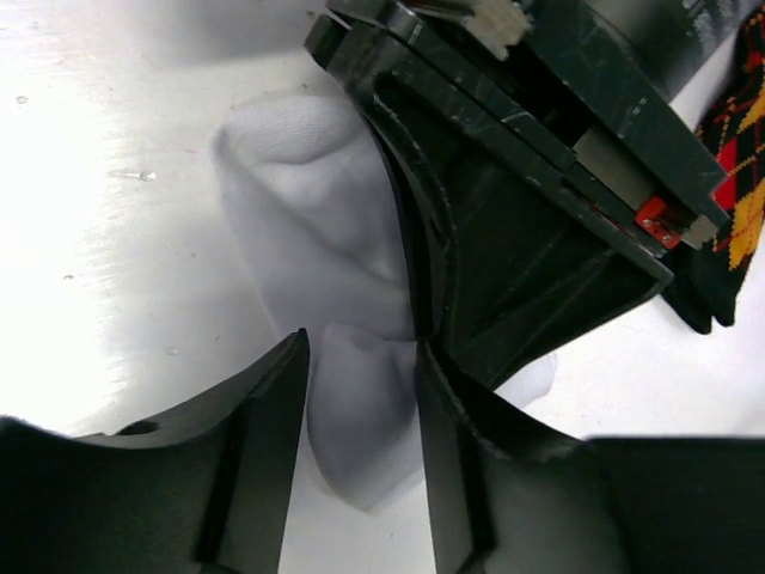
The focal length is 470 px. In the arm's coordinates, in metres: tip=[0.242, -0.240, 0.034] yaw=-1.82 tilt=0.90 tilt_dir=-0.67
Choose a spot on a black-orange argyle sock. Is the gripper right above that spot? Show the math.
Black-orange argyle sock: pixel (710, 275)
Spot straight below the gripper: (348, 339)
Error right in the image ~ 0.202 m
Error up in the image ~ 0.020 m
Image right, in the arm's axes = (cos(yaw), sin(yaw)) = (cos(-1.82), sin(-1.82)) = (-0.247, -0.969)
Image up, in the arm's axes = (-sin(yaw), cos(yaw)) = (0.969, -0.247)
Move = error right * image right + error up * image up = 0.202 * (-0.247, -0.969) + 0.020 * (0.969, -0.247) = (-0.031, -0.201) m
Goal = tip + move = (0.242, -0.240) + (-0.031, -0.201) = (0.211, -0.441) m
Distance to move = sqrt((-0.031)**2 + (-0.201)**2) = 0.203 m
Lined up (within 0.02 m)? 0.203 >= 0.02, so no
